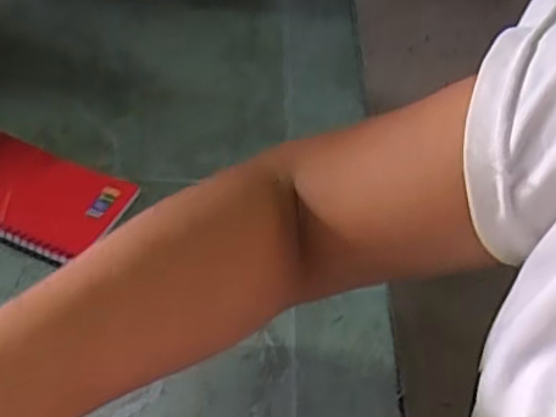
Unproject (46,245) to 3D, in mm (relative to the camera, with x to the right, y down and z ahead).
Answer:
(-151, 24, 489)

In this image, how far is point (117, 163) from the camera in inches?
21.68

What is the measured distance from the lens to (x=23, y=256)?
48.4 centimetres

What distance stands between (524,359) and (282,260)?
106 mm

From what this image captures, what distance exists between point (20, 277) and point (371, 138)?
0.252m

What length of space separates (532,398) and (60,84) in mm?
456

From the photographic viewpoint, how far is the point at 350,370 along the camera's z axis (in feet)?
1.497

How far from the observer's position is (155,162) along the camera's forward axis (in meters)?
0.553

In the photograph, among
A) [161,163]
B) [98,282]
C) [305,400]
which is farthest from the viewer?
[161,163]

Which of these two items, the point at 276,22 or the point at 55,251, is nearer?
the point at 55,251

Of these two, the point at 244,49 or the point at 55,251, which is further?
the point at 244,49

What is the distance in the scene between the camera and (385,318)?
1.562ft

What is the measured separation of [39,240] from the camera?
1.613ft

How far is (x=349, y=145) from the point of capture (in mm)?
340

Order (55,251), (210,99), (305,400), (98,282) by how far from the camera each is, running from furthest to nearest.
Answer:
(210,99) > (55,251) > (305,400) > (98,282)

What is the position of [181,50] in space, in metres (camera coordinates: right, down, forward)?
(-0.081, -0.131, 0.627)

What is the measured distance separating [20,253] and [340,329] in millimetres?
214

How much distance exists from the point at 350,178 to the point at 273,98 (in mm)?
295

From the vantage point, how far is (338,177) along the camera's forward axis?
1.100ft

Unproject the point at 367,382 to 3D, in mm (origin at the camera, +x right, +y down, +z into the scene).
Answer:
(54, 104, 452)

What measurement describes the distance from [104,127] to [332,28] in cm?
25.3

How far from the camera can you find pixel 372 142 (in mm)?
338

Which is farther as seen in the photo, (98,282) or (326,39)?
(326,39)
